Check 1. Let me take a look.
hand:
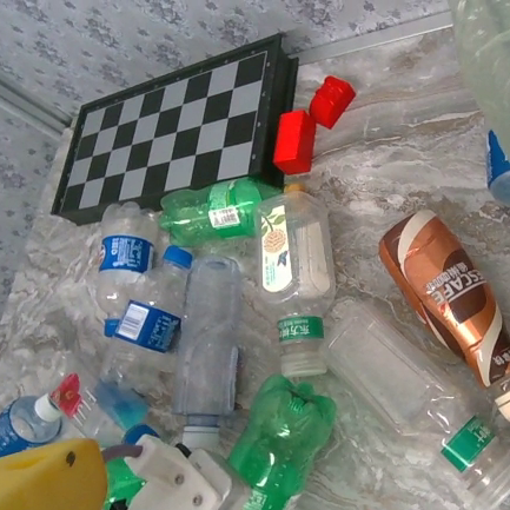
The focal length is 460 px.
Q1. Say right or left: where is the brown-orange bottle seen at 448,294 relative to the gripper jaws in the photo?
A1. right

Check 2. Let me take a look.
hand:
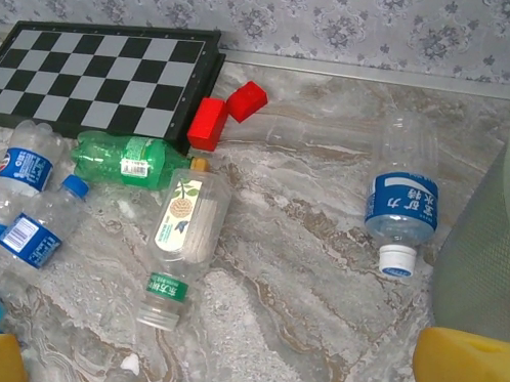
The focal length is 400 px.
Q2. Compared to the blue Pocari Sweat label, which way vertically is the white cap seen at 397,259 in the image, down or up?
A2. down

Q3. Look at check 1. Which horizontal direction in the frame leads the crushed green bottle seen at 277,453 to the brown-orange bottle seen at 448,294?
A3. right

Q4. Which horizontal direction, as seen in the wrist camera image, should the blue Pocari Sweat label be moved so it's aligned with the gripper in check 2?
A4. left

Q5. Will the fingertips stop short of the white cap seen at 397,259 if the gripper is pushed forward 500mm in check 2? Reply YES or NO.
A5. NO.

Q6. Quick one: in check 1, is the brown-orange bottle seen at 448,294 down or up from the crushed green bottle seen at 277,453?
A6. up

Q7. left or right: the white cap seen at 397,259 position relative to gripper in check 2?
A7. right

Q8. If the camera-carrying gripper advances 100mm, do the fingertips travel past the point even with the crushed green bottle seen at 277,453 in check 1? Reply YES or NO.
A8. NO.

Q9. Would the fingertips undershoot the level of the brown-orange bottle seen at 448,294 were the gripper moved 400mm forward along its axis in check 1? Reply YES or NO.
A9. NO.

